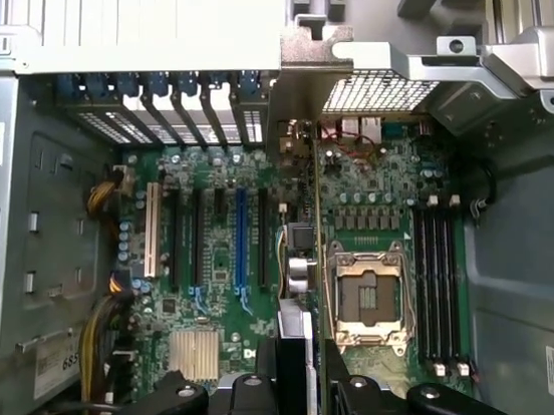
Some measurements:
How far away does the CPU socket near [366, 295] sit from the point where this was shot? The distance from the camera to the CPU socket near [366, 295] is 14.3 in.
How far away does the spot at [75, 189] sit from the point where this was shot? The distance from the camera to the spot at [75, 189] is 12.0 in.
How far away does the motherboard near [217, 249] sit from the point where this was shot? The distance from the camera to the motherboard near [217, 249] is 14.5 in.
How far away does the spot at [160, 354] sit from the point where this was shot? The distance from the camera to the spot at [160, 354] is 14.0 in.
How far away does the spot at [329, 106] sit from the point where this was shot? The distance from the camera to the spot at [329, 106] is 13.1 in.
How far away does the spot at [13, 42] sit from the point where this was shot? The distance from the camera to the spot at [13, 42] is 10.3 in.
